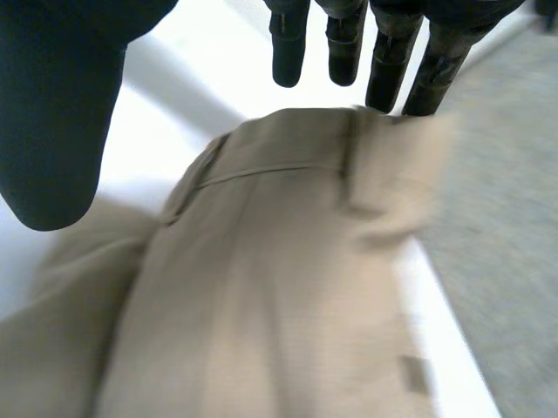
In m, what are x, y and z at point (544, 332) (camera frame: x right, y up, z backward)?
(0.412, -0.194, -0.522)

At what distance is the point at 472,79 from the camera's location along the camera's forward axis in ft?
2.504

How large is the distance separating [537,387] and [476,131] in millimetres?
475

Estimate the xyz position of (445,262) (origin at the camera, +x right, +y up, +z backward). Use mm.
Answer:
(327, -109, -661)

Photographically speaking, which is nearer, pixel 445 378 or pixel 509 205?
pixel 445 378

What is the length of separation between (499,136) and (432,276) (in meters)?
0.310

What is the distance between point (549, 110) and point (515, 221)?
0.222 metres

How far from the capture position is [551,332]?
516mm

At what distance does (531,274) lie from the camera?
558 mm

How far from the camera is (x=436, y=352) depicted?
466 millimetres

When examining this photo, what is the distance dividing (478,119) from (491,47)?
17.8 cm

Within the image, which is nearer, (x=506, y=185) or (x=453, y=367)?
(x=453, y=367)

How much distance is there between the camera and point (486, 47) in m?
0.750

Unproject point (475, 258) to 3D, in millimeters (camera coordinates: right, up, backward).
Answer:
(367, -96, -627)

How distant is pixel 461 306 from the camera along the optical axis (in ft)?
2.008

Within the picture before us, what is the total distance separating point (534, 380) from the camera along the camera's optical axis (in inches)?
20.05

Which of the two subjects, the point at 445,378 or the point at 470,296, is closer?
the point at 445,378

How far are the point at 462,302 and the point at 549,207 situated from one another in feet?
0.711

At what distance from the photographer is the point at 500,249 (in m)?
0.603

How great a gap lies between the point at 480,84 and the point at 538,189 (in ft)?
0.921

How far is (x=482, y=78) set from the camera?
0.745 meters
